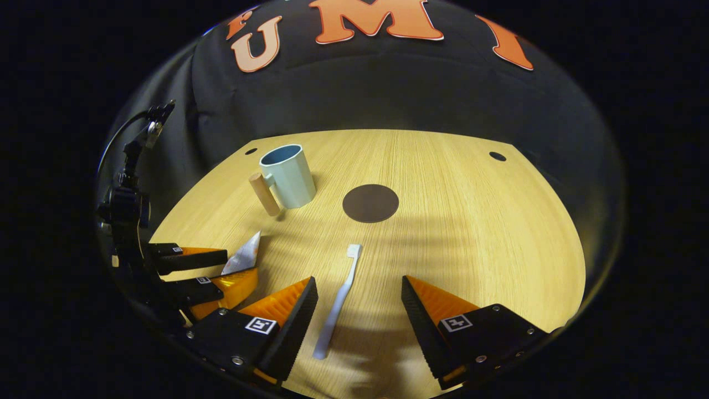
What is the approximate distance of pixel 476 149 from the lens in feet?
1.227

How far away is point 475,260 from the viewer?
0.174 m

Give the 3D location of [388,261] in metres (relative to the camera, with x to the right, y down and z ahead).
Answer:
(0.035, 0.074, 0.193)

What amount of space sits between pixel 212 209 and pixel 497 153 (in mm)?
727

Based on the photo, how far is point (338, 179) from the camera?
0.320m

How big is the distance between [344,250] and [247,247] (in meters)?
0.129

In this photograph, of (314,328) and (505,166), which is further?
(505,166)

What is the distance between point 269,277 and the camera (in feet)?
0.608

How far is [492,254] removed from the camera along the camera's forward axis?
0.567ft

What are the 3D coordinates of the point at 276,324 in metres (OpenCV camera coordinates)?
(-0.042, 0.071, 0.065)

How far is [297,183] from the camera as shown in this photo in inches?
9.78

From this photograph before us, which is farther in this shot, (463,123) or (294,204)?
(463,123)

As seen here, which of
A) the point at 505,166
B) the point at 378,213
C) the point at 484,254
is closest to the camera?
the point at 484,254

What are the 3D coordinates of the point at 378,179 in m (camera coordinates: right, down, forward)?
(0.037, -0.049, 0.309)

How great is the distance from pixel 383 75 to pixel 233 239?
21.88 inches

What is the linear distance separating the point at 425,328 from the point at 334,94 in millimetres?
618

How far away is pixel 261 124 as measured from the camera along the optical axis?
1.795 ft

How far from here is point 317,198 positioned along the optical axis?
287mm

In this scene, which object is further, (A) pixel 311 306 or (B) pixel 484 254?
(B) pixel 484 254

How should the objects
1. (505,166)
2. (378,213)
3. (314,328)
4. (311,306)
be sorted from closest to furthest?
(311,306) → (314,328) → (378,213) → (505,166)

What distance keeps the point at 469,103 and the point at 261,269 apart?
61.8 cm

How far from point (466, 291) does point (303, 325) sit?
0.552 feet

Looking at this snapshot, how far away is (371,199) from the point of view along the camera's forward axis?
270 mm
